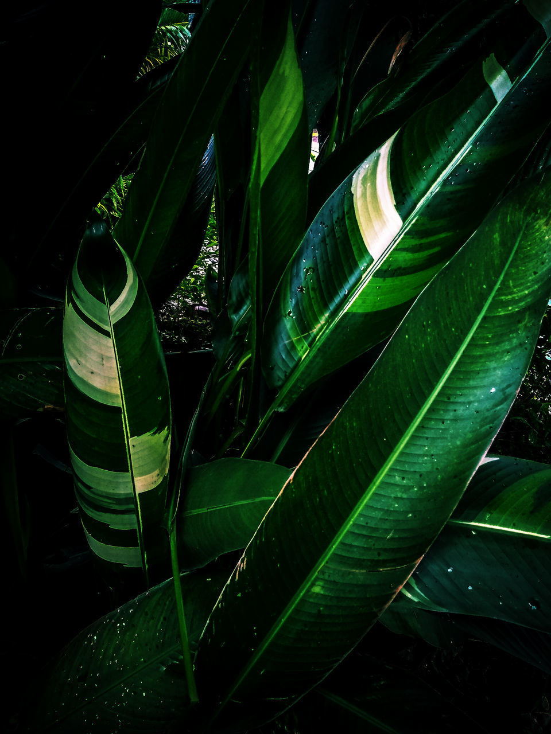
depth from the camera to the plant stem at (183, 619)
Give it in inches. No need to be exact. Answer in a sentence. The depth of the plant stem at (183, 619) is 20 in.
